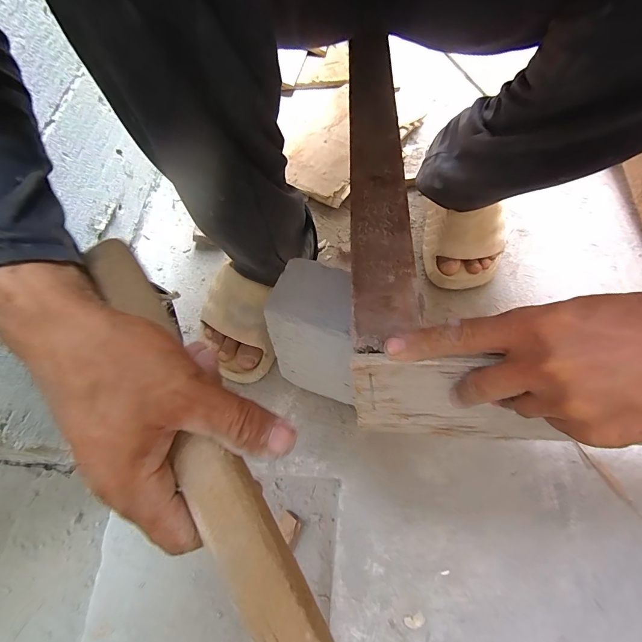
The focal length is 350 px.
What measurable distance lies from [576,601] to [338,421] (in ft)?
1.07

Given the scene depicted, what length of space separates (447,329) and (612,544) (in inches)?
16.44

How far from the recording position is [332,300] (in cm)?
33.6

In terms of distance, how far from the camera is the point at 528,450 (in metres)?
0.46

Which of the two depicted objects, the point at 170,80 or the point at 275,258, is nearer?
the point at 170,80

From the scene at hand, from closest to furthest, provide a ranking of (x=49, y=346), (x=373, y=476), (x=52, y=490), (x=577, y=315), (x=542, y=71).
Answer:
(x=49, y=346) < (x=577, y=315) < (x=542, y=71) < (x=373, y=476) < (x=52, y=490)

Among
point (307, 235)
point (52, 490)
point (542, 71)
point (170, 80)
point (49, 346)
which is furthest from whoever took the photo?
point (52, 490)

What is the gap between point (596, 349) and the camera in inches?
6.78

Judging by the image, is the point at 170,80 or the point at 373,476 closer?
the point at 170,80

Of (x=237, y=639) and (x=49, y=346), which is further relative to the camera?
(x=237, y=639)

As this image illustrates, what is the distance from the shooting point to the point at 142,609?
1.526 ft

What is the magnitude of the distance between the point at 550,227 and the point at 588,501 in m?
0.45

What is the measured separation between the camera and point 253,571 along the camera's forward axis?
161 millimetres

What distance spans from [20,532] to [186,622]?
0.43 metres

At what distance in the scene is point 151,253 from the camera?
598mm

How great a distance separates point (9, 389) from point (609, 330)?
51.5 cm

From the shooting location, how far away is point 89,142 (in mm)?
468

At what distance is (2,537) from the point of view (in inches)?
32.07

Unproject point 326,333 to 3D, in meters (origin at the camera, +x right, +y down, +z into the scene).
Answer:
(0.005, 0.012, 0.317)

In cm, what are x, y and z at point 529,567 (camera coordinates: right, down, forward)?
(24.3, 28.7, 40.8)

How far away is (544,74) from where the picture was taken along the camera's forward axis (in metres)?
0.30

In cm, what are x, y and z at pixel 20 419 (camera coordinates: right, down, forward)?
(-33.0, 10.8, 38.4)

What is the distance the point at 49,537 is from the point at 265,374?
1.845 feet
